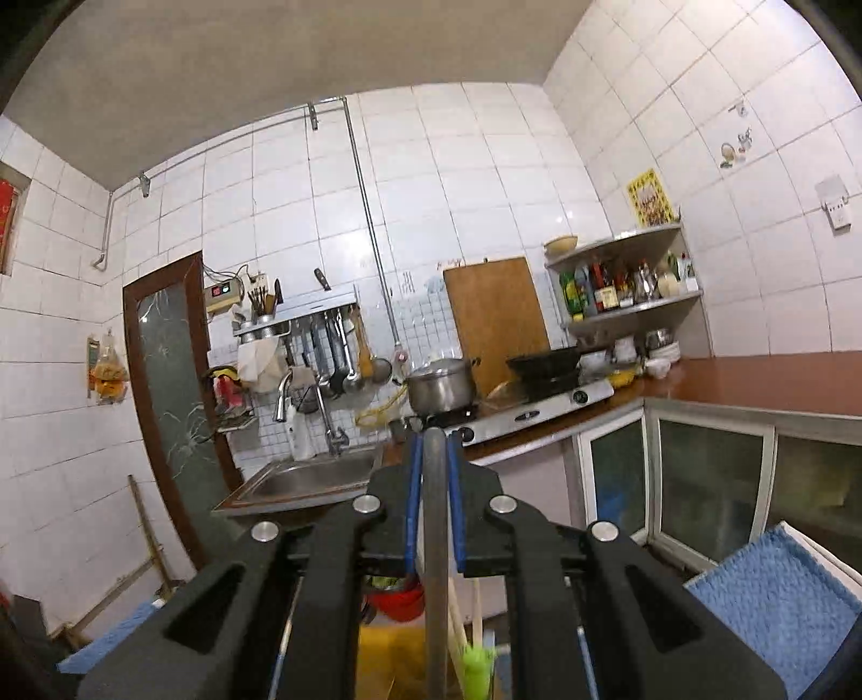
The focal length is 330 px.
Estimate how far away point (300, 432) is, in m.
1.356
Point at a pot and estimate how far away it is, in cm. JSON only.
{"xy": [438, 387], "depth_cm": 110.7}
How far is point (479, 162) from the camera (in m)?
1.584
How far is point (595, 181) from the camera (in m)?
1.635
